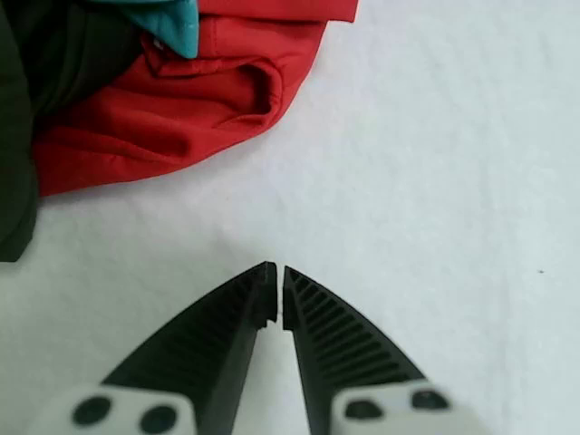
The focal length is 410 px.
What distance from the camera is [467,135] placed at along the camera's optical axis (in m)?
0.17

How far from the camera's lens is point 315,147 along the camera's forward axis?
165 millimetres

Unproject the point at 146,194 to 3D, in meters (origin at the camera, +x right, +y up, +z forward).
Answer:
(-0.060, 0.009, 0.159)

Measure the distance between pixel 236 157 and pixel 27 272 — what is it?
0.295 ft

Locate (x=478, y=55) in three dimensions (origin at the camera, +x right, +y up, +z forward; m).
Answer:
(0.074, 0.068, 0.171)

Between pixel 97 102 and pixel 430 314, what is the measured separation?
14.6cm

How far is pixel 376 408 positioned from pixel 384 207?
9.8 cm

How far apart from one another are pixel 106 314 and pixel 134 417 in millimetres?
93

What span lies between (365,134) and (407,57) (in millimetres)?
38

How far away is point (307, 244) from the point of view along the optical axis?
16.0 cm

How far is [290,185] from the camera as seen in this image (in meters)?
0.16

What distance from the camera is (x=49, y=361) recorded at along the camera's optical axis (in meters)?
0.15

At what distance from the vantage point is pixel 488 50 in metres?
0.17

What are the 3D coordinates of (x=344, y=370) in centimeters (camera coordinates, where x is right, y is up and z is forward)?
(1.0, -3.3, 8.8)

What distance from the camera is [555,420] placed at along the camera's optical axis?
0.498 feet

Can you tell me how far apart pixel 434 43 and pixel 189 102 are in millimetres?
104

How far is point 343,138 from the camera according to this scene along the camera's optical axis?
0.544 ft

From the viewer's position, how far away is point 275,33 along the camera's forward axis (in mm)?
146
